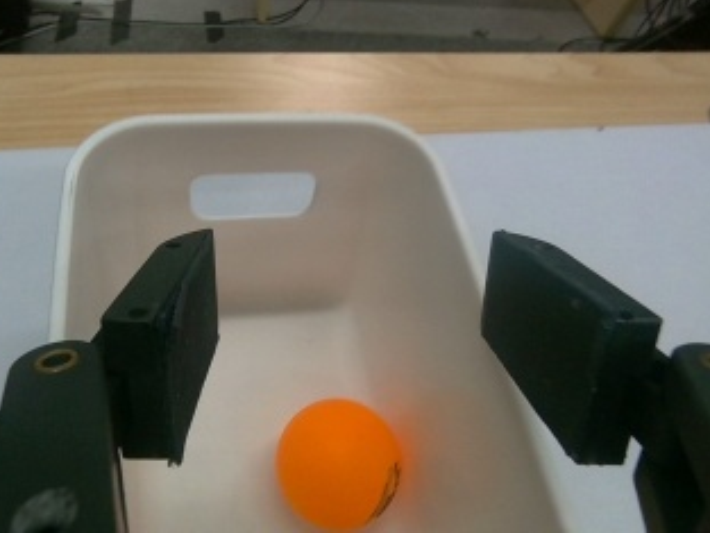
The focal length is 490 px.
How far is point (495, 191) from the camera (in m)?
0.269
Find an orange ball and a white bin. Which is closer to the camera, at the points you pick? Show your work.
Orange ball: at (336, 459), depth ≈ 15.6 cm
White bin: at (350, 286), depth ≈ 20.1 cm
Compare the depths: 15.6 < 20.1
Answer: orange ball
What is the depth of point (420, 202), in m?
0.144
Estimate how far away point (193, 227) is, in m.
0.168
